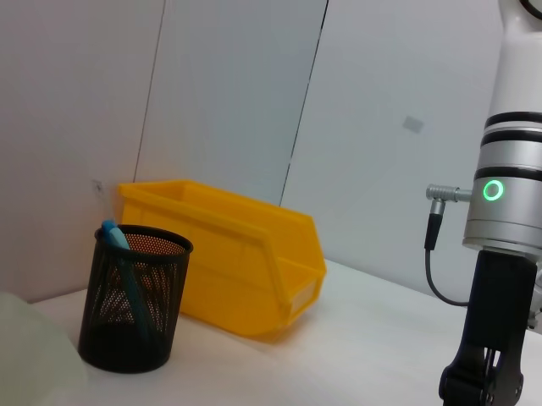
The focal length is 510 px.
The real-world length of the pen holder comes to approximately 5.1 in.
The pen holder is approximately 3.0 in in width.
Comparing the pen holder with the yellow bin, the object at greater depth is the yellow bin.
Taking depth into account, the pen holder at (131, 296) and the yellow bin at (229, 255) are 5.1 in apart.
